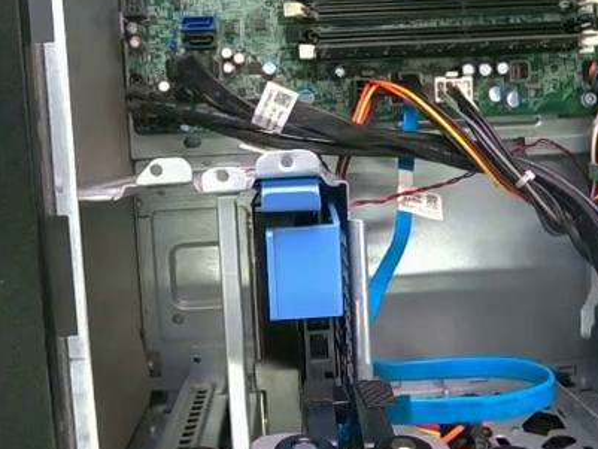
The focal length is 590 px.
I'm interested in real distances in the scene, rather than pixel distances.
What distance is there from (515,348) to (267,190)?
0.235 meters

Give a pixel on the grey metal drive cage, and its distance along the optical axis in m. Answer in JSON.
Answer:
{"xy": [182, 291], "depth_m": 0.325}

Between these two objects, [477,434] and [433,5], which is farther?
[433,5]

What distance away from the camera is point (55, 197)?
15.3 centimetres

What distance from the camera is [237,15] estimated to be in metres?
0.293

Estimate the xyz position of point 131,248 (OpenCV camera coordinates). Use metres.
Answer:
(-0.086, 0.012, 0.308)

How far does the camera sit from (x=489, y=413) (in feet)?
0.565

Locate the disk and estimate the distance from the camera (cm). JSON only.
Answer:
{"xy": [303, 276], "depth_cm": 16.9}

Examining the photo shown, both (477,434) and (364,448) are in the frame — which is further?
(477,434)

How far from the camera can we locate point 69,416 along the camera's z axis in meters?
0.161

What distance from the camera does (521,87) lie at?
301 mm

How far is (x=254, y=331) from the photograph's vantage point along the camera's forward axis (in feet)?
0.582

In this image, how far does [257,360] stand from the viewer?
0.177 meters

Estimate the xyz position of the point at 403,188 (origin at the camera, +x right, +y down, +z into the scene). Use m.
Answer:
(0.046, -0.016, 0.263)

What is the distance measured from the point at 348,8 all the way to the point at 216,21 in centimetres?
6.6

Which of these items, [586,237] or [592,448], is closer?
[586,237]

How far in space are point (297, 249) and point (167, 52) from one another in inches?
6.64

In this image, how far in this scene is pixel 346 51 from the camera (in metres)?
0.282

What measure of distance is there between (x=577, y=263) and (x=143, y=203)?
9.58 inches
